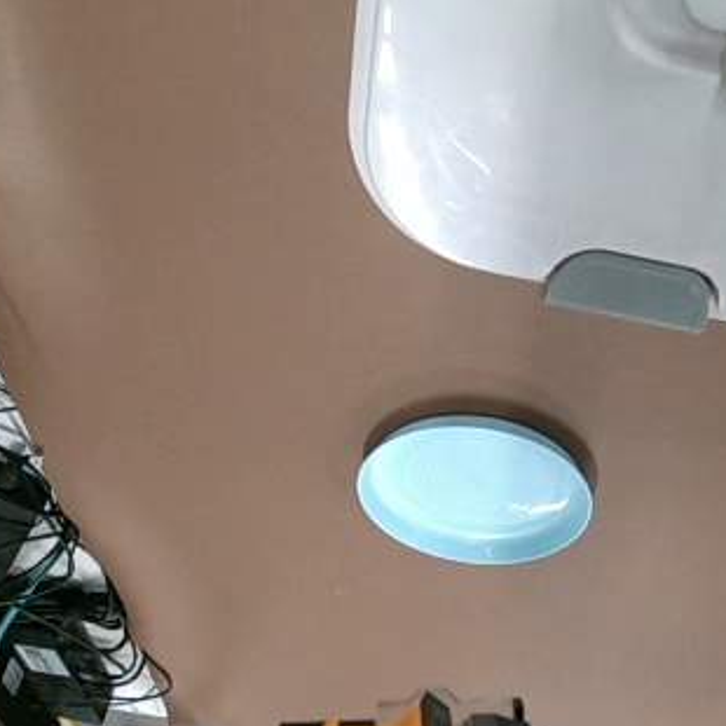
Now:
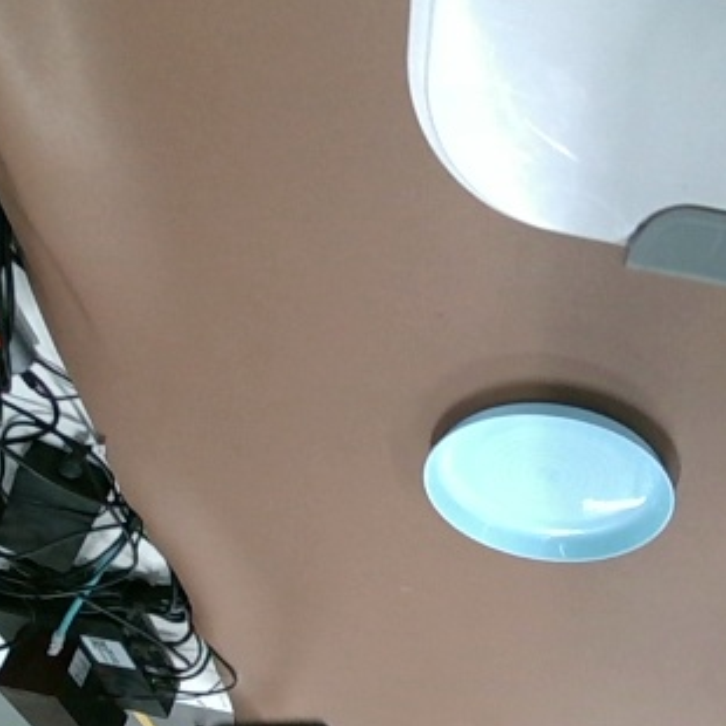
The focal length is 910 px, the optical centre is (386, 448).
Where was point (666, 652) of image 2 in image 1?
[587, 647]
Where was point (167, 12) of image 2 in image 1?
[113, 48]
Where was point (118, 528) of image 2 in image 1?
[54, 537]
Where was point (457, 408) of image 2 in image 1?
[389, 421]
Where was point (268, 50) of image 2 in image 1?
[210, 85]
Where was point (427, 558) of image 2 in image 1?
[360, 562]
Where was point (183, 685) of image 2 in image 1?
[118, 691]
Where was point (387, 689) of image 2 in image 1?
[321, 690]
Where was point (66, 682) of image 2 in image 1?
out of view
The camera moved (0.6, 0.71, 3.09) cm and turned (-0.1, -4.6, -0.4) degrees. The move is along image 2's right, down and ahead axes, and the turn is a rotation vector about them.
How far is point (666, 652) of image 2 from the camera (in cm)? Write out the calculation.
In image 1: (587, 647)
Lens distortion: small
With the camera's turn undone = (587, 647) rotated by (0.1, 4.6, 0.4) degrees = (664, 651)
Parallax in x = 664 - 666 = -2 px, too small to triangulate
Estimated depth ≈ 86.8 cm
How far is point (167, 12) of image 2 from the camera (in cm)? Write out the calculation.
In image 1: (113, 48)
Lens distortion: small
With the camera's turn undone = (113, 48) rotated by (0.1, 4.6, 0.4) degrees = (193, 53)
Parallax in y = 53 - 12 = 41 px
Pixels from centre = 53 - 448 = -395 px
Depth = (focal length · move down - pixels from centre · move ahead) / parallax = (910 · 0.71 - (-395) · 3.09) / 41 = (646.1 - (-1220.55)) / 41 = 1866.65 / 41 = 45.5 cm
